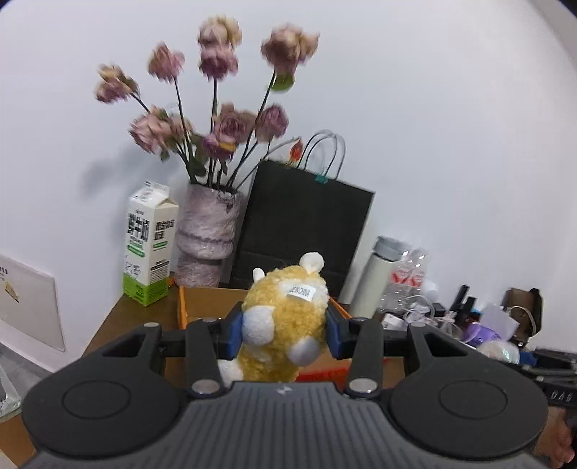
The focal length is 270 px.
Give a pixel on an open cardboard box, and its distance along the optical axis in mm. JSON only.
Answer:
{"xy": [202, 303], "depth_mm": 503}

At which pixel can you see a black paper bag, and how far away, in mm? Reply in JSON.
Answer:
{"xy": [303, 231], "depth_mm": 584}

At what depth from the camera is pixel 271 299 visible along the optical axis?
132mm

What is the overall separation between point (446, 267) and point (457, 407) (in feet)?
3.04

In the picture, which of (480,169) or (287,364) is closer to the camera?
(287,364)

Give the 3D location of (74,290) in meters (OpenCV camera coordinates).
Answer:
(-0.666, 0.155, 0.648)

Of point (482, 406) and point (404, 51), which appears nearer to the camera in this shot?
point (482, 406)

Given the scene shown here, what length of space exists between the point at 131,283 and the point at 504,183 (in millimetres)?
1214

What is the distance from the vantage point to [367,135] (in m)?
0.64

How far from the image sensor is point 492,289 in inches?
35.40

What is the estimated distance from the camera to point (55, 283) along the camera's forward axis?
0.63 m

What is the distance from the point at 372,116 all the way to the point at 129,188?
2.151ft

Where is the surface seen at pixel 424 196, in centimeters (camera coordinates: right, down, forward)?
(41.1, -13.4, 71.8)

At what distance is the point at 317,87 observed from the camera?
586 millimetres

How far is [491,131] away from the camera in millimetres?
685

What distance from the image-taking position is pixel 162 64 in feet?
1.15

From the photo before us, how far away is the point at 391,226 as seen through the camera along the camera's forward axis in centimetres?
72.9

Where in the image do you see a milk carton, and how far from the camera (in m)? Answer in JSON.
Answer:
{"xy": [150, 249], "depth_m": 0.437}

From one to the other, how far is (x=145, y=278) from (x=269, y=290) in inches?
15.97

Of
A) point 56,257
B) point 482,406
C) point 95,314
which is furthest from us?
point 95,314
